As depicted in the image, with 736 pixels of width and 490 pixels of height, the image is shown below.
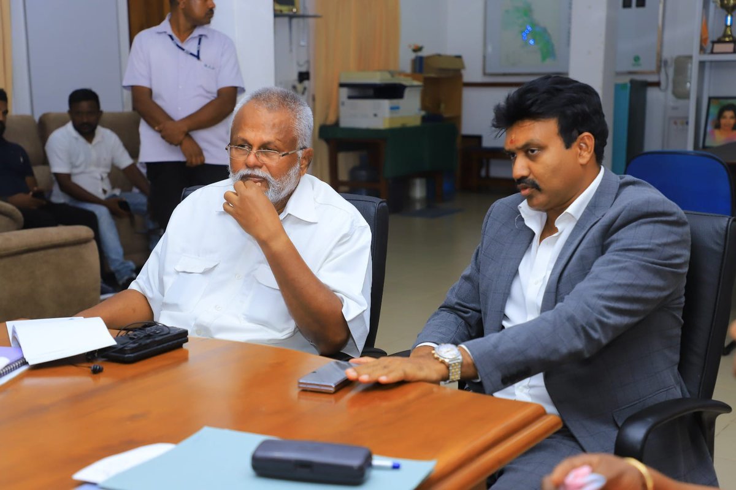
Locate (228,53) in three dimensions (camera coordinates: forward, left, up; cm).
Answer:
(420, 70, 96)

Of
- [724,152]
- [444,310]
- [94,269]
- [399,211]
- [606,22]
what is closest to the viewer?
[444,310]

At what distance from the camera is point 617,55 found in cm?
894

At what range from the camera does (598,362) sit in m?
1.66

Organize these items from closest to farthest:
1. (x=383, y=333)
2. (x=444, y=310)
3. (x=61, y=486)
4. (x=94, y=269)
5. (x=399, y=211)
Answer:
(x=61, y=486) < (x=444, y=310) < (x=94, y=269) < (x=383, y=333) < (x=399, y=211)

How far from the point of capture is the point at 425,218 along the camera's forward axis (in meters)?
7.93

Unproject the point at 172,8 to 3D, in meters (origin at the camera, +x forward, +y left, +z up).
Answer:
(4.27, 1.00, 1.21)

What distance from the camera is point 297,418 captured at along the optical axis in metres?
1.22

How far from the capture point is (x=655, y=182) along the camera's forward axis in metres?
4.02

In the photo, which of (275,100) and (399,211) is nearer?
(275,100)

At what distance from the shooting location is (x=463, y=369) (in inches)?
60.9

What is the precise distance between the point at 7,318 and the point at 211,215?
1.46m

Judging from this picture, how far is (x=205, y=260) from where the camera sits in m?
2.11

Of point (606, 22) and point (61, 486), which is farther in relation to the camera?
point (606, 22)

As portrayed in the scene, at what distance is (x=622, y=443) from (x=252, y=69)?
3.40 metres

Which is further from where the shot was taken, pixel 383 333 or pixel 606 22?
pixel 606 22

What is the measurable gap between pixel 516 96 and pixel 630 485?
955 mm

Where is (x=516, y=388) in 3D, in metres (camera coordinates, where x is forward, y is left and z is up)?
(1.81, -0.32, -0.31)

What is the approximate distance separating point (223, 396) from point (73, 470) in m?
0.30

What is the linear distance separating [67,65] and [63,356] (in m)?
5.29

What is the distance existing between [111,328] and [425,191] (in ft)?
23.4

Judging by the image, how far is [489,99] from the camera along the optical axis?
9.82 meters

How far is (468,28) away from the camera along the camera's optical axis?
9844 mm
